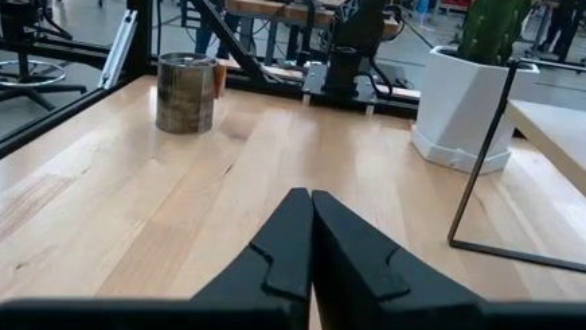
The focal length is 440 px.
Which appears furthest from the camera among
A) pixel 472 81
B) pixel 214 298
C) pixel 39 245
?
pixel 472 81

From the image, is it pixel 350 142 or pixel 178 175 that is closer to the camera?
pixel 178 175

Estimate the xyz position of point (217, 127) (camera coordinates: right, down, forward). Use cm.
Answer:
(-10.5, -5.2, 59.6)

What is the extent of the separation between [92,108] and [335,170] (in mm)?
347

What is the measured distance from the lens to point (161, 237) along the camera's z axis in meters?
0.369

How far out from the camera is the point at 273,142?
581mm

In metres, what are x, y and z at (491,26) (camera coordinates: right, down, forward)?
(0.243, -0.170, 0.533)

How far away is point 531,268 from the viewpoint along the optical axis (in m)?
0.411

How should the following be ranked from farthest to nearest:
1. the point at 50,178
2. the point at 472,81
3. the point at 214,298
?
the point at 472,81
the point at 50,178
the point at 214,298

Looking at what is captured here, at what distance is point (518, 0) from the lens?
0.513m

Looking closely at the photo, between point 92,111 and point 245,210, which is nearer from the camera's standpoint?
point 245,210

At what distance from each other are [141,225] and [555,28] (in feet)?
14.292

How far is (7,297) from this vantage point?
0.288 metres

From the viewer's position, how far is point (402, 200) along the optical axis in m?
0.490

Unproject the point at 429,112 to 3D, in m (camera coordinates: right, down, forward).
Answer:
(0.184, -0.072, 0.594)

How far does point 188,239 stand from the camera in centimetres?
37.2

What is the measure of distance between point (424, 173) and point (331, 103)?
0.234 m

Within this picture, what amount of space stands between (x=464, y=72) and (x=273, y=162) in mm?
255

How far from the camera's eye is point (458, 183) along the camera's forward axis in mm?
549

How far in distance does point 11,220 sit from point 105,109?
10.68 inches

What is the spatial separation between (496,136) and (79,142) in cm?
51.3

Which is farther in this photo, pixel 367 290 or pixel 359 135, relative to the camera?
pixel 359 135

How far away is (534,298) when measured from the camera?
37.5 centimetres
